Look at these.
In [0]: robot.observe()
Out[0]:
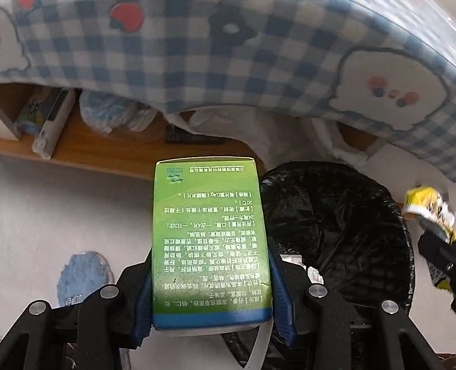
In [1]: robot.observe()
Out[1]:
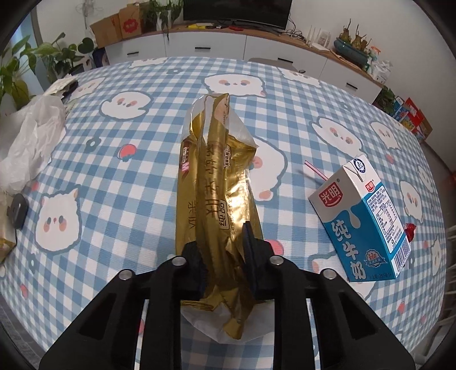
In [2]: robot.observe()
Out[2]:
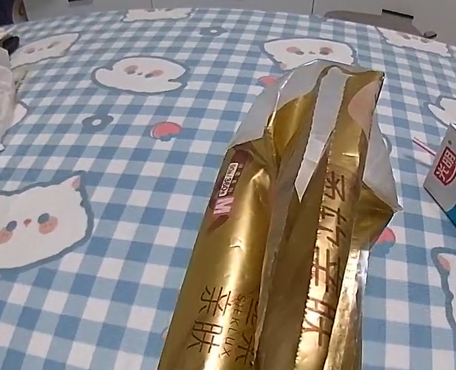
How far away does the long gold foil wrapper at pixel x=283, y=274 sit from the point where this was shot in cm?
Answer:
8.2
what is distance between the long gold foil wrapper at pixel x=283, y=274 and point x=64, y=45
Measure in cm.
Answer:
50.8
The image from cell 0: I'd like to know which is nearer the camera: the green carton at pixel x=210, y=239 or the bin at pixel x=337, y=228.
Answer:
green carton
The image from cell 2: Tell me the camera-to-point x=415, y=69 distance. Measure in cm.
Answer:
42.3
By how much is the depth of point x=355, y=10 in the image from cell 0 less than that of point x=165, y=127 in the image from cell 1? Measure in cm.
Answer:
9.7
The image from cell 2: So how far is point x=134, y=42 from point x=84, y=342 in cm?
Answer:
36.4
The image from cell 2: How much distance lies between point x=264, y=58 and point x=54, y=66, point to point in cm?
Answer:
24.3
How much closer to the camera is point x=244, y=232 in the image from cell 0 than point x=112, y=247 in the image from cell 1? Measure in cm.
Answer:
3.3
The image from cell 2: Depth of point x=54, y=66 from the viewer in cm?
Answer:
44.5
